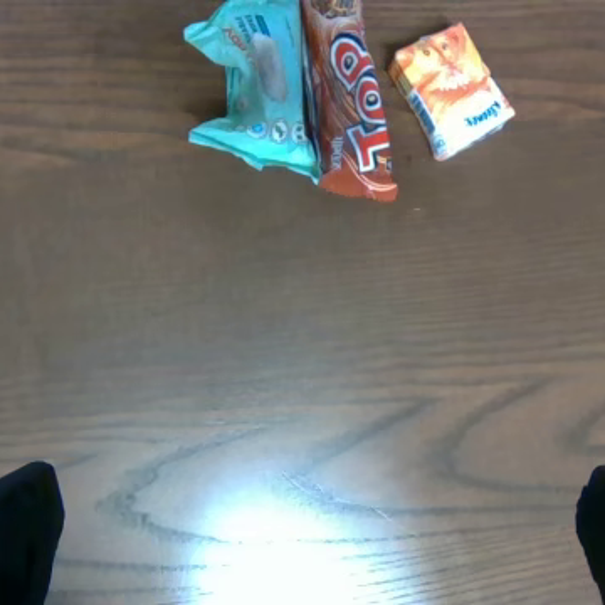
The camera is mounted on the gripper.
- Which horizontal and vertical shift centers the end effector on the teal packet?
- Shift it 3.8 cm to the left and 7.0 cm up.
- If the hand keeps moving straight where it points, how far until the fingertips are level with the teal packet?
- 28.1 cm more.
